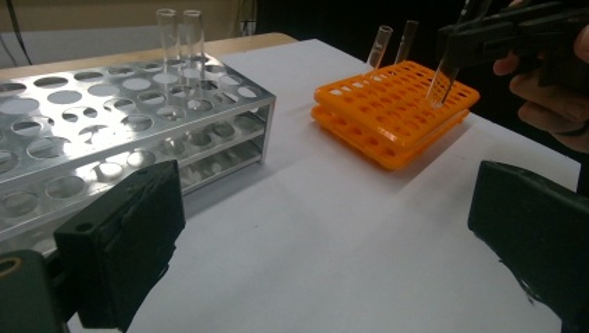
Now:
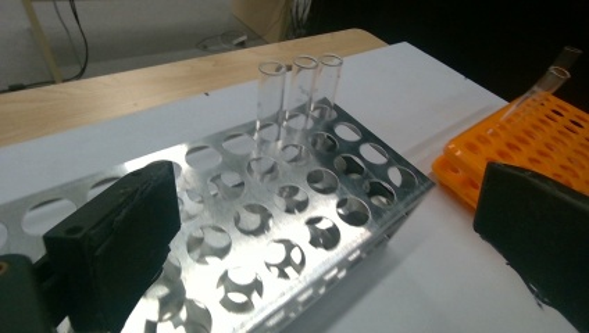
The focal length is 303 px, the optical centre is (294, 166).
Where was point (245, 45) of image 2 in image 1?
hidden
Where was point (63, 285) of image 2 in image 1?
on the gripper
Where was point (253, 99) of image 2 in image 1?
hidden
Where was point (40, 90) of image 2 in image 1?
out of view
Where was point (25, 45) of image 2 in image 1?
out of view
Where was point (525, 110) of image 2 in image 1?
[391, 72]
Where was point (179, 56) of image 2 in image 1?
hidden
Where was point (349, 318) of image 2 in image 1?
[223, 205]
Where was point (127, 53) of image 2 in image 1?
hidden
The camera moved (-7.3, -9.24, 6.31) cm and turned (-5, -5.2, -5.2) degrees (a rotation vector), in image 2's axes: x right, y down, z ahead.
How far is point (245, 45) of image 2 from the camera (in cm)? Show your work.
Same point in image 1: hidden, so can't triangulate
Depth by eye ≈ 185.2 cm
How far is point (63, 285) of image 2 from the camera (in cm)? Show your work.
Same point in image 1: it moves with the camera, so can't triangulate
Depth by eye ≈ 5.6 cm
